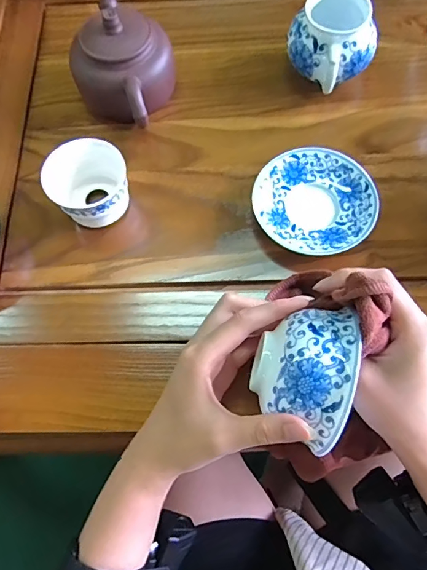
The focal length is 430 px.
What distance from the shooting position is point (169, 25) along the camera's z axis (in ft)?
1.57

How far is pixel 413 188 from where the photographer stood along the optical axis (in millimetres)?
388

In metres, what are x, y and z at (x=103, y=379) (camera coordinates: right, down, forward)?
(-0.085, 0.074, 0.337)

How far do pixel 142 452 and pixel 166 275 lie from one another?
14.9 centimetres

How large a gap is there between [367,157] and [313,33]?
12.0 centimetres

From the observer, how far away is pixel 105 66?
397 mm

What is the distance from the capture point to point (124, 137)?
422 mm

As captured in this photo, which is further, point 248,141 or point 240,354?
point 248,141

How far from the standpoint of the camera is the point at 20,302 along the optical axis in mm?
363

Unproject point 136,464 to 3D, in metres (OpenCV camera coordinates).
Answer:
(-0.049, 0.113, 0.269)

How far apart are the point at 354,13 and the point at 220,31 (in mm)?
146

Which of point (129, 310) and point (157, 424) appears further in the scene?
point (129, 310)

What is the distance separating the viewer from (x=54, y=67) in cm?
46.7

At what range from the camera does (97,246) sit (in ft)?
1.25

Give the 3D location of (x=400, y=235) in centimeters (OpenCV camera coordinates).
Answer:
(16.2, -4.2, 37.1)

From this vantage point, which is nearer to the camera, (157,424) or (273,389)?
(273,389)

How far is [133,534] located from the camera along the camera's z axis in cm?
27.0

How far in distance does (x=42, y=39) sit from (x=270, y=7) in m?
0.25

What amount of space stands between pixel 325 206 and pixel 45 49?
0.34m

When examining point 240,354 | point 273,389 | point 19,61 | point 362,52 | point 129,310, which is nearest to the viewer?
point 273,389

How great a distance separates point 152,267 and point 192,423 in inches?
6.14

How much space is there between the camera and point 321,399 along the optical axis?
23.0 centimetres

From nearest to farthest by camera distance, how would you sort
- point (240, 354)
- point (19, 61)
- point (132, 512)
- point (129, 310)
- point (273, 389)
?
point (273, 389) < point (132, 512) < point (240, 354) < point (129, 310) < point (19, 61)
